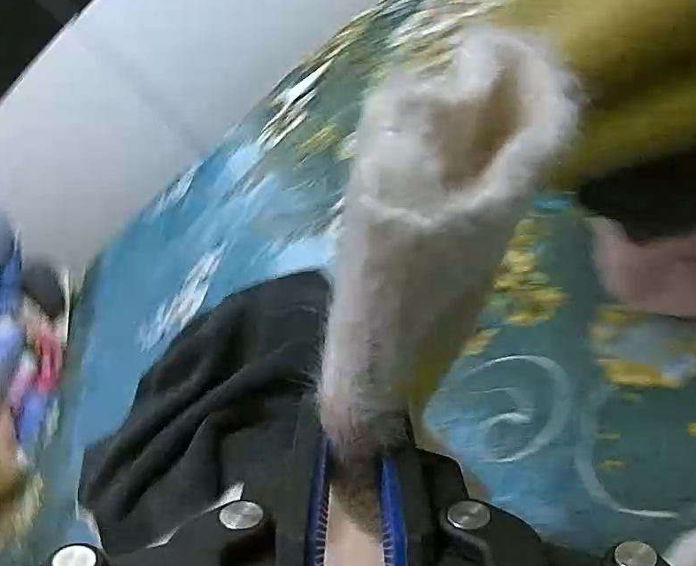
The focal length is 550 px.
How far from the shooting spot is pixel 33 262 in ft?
4.008

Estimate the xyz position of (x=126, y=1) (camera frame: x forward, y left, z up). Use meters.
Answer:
(1.344, 0.652, 0.820)

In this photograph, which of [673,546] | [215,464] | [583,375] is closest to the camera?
[673,546]

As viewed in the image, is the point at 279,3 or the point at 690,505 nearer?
the point at 690,505

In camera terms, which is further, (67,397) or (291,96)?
(291,96)

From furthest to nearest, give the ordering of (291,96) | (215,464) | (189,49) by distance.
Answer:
(189,49)
(291,96)
(215,464)

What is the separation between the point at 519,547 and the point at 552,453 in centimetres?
28.4

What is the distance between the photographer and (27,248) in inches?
61.58

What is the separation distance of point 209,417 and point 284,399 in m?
0.071

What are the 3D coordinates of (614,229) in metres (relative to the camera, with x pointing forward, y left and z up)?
(0.320, -0.172, 0.033)

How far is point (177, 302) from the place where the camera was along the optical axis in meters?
0.865

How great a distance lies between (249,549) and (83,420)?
0.920 m

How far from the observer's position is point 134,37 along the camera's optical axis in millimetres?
1406

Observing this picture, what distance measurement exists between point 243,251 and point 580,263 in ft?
1.781

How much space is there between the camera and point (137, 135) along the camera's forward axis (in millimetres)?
1541

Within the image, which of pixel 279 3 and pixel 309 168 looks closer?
pixel 309 168

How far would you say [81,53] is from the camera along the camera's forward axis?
1.372m

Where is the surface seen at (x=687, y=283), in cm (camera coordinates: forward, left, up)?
(29.3, -21.3, -0.2)

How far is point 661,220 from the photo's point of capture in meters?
0.281

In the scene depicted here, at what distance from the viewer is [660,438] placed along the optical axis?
0.276 meters

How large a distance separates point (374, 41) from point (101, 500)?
1.006 metres

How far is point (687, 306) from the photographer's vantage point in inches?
11.56

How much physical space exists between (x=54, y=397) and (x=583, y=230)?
1043 mm
